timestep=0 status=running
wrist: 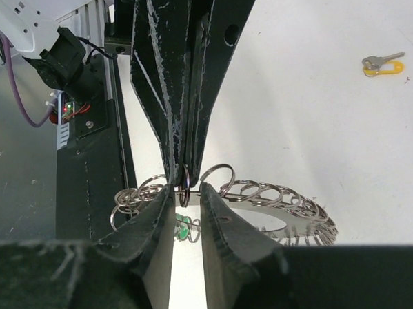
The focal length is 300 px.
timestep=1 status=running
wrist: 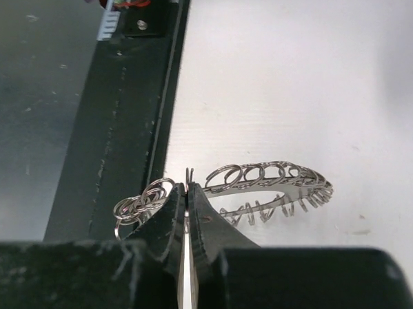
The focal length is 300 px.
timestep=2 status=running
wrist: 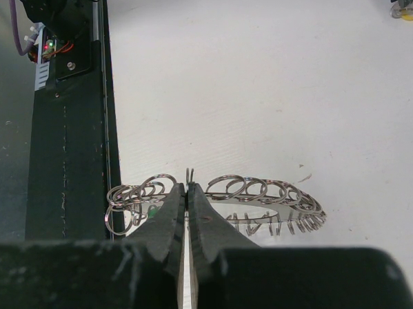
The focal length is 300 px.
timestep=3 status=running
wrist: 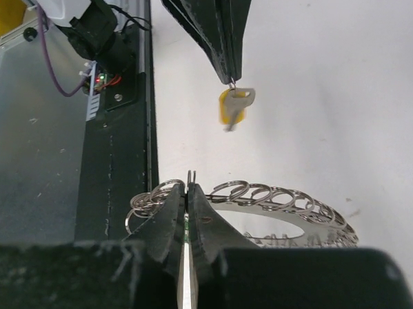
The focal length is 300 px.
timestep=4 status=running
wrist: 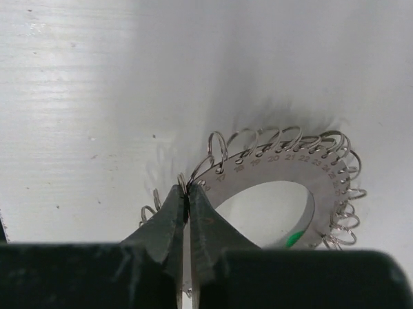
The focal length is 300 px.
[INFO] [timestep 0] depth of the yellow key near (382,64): 43 cm
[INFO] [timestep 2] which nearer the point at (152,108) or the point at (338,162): the point at (338,162)
